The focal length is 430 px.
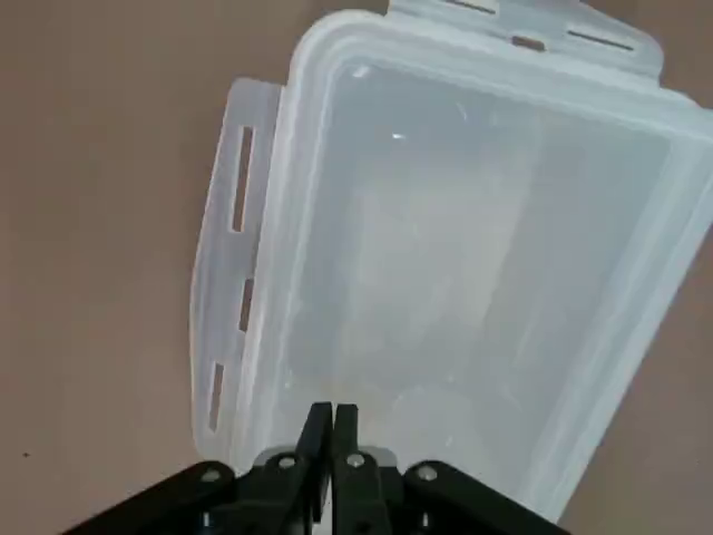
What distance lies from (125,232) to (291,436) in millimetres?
172

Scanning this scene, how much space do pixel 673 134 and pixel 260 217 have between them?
221 mm

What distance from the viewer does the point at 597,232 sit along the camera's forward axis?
9.90 inches

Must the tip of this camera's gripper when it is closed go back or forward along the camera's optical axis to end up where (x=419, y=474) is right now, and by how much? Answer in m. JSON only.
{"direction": "back", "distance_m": 0.055}

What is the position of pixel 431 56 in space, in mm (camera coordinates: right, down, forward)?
(26, -76, 153)

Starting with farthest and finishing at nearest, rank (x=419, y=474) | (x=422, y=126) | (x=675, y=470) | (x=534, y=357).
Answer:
(x=675, y=470), (x=534, y=357), (x=422, y=126), (x=419, y=474)

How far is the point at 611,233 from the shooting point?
0.812 ft

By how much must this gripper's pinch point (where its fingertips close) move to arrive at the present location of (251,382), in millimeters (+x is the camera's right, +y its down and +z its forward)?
(-46, 4, 65)

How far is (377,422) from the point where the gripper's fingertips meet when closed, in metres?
0.168

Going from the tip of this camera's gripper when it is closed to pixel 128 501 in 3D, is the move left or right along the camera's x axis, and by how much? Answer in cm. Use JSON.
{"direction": "left", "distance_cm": 4.2}

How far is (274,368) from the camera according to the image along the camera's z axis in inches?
9.60

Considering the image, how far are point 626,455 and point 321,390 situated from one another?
0.254 meters

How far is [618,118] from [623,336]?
14.1 cm

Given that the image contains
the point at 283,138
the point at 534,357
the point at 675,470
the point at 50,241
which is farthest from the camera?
the point at 675,470

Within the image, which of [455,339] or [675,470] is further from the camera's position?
[675,470]

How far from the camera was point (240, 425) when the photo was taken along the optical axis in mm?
245

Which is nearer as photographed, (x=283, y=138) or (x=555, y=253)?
(x=283, y=138)

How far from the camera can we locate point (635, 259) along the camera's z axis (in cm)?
24.8

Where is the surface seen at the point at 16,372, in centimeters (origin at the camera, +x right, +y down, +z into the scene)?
(-24.2, 7.3, 30.3)

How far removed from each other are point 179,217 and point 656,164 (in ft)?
0.879

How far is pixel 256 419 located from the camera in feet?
0.815

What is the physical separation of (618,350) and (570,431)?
0.221ft

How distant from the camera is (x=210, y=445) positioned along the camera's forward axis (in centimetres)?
32.9

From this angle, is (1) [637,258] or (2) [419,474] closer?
(2) [419,474]

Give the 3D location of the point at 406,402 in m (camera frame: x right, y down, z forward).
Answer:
(0.036, 0.101, 0.326)

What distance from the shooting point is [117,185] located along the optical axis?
0.259 meters

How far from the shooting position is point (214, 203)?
0.870 feet
